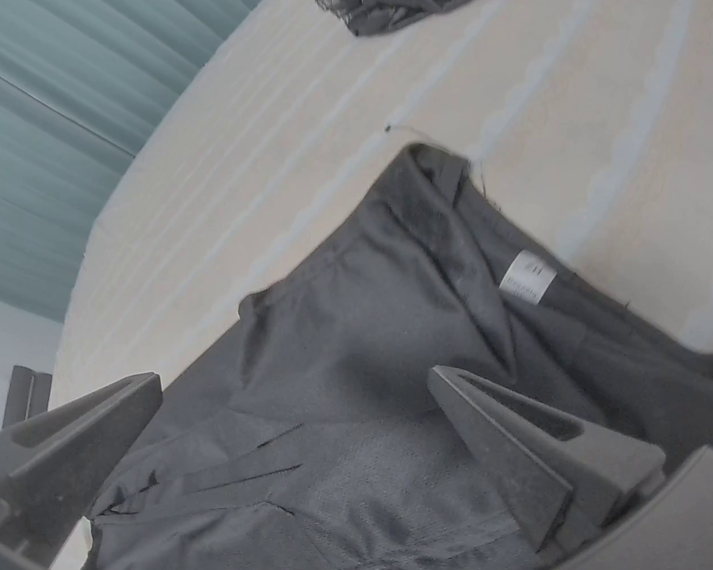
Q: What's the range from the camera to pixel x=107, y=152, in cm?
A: 105.3 cm
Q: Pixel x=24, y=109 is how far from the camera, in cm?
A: 64.5 cm
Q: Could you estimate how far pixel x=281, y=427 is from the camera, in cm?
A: 17.3 cm
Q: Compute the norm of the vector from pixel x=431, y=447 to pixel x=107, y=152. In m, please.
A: 1.751 m
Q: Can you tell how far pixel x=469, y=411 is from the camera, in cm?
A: 8.0 cm
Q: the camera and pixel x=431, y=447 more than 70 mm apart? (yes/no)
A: Yes
